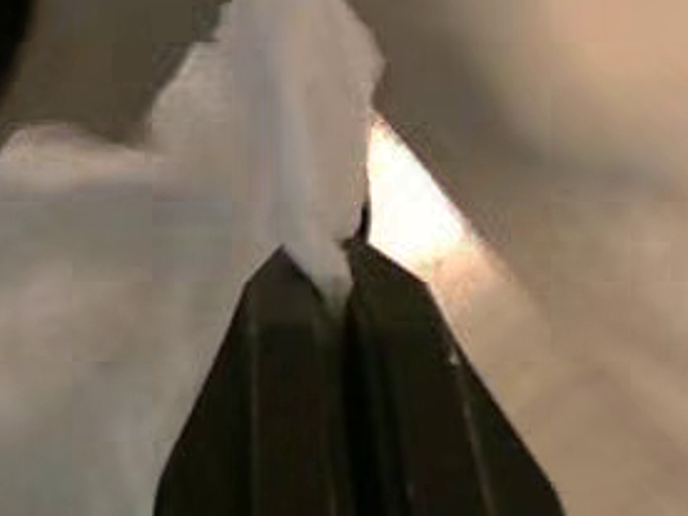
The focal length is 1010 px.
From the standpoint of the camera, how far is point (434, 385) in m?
0.078

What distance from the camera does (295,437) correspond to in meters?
0.077

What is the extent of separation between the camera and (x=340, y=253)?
3.63 inches

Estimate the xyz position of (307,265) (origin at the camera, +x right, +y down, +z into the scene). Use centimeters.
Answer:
(-0.3, 0.1, 9.5)

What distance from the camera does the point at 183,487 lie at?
0.074m

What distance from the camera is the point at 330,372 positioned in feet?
0.268

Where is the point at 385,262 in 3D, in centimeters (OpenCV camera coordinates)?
(0.4, 0.0, 9.5)

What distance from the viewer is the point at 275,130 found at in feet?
0.332

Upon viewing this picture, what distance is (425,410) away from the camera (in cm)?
7.7

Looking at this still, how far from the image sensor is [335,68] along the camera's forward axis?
0.105 metres

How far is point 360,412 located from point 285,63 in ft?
0.134

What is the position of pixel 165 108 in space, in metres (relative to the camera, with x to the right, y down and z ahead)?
(-0.024, -0.020, 0.134)

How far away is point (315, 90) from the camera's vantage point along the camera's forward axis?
103 mm

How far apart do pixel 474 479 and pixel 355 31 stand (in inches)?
2.28
